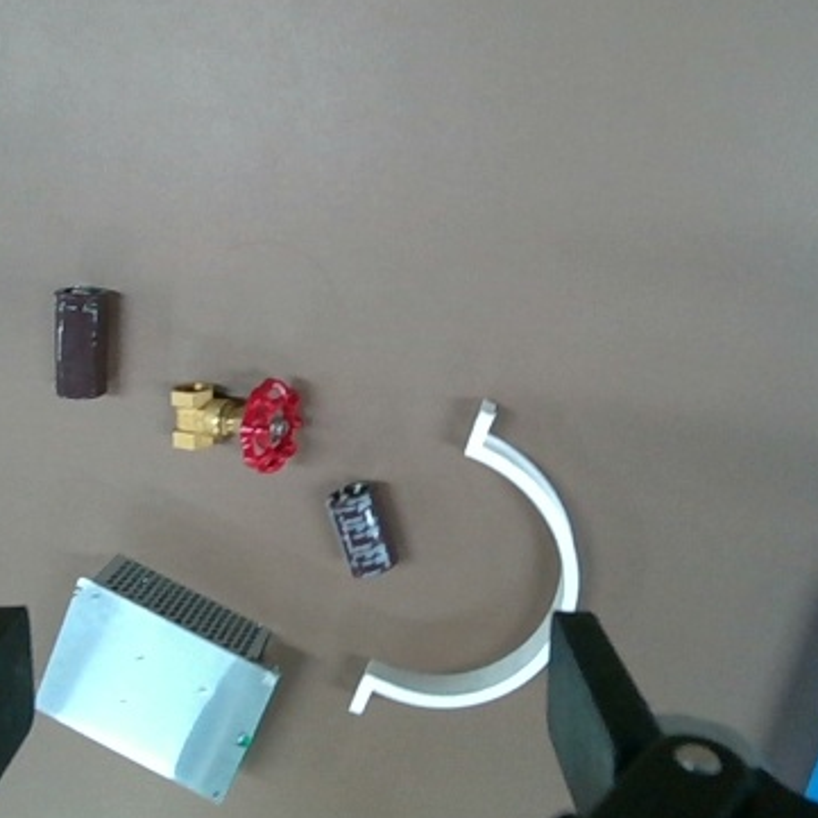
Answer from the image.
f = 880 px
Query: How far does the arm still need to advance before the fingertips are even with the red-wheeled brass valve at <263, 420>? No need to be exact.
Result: 30 cm
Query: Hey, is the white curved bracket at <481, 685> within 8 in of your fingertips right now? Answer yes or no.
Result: no
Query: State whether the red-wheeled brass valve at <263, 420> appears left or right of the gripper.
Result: left
